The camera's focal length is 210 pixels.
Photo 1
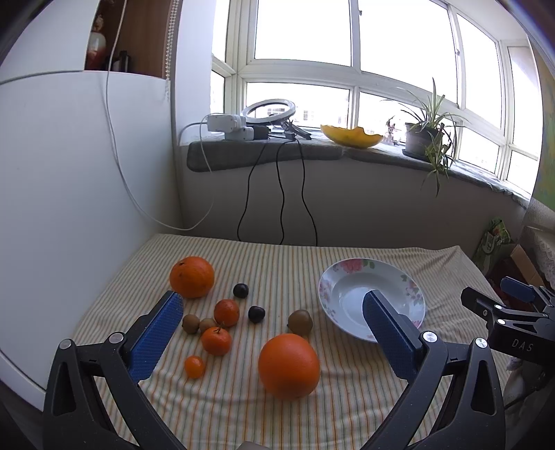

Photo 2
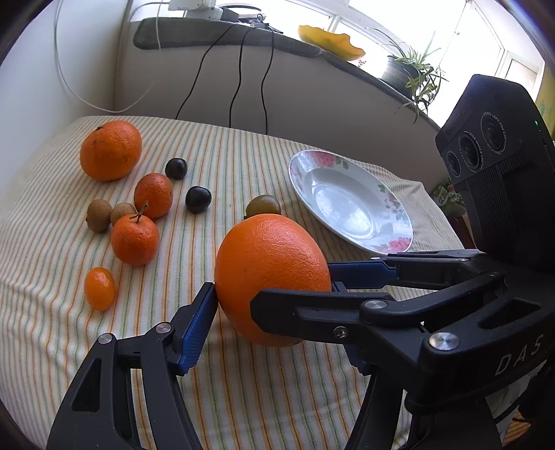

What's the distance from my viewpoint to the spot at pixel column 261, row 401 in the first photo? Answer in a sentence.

It's about 6.8 in away.

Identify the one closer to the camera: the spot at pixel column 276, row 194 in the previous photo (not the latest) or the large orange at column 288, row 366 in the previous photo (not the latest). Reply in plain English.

Should be the large orange at column 288, row 366 in the previous photo (not the latest).

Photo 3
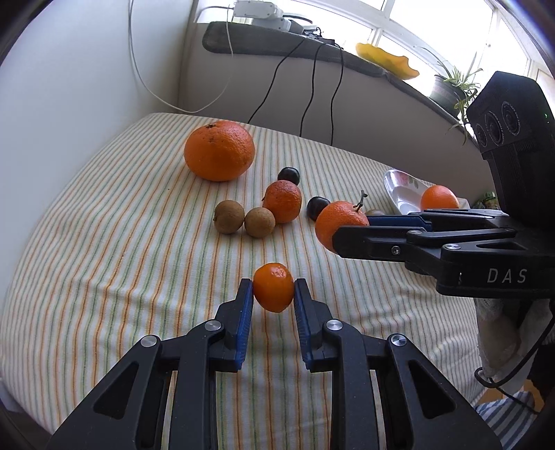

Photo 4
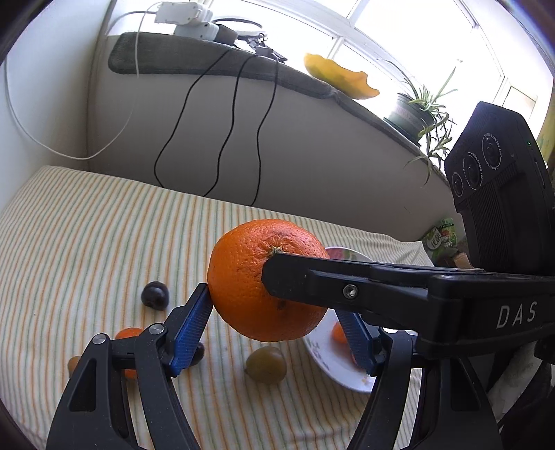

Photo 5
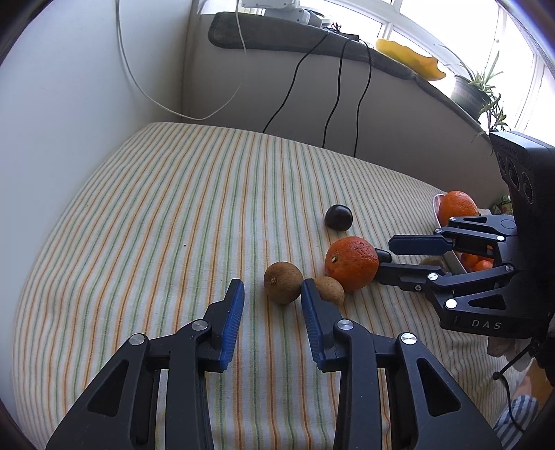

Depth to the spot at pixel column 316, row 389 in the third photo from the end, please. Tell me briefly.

Looks like 4.0 in.

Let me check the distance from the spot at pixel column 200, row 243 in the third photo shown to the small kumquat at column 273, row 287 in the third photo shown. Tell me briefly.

~2.9 in

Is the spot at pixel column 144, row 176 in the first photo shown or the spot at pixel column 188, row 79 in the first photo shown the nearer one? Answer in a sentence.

The spot at pixel column 144, row 176 in the first photo shown sits closer.

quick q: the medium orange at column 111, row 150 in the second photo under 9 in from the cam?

Yep.

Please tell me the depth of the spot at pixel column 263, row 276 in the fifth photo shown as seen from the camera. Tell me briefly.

Approximately 4.9 in.

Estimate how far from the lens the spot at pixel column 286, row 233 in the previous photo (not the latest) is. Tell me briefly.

Roughly 4.3 in.

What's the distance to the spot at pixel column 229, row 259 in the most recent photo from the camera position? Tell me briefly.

5.5 in from the camera.

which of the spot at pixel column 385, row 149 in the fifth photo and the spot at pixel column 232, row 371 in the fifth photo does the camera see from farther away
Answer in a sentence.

The spot at pixel column 385, row 149 in the fifth photo, it's more distant.

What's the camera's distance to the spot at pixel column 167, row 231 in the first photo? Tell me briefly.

Looks like 21.1 in.

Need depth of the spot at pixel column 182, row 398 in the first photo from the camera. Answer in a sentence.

It's 6.4 in away.

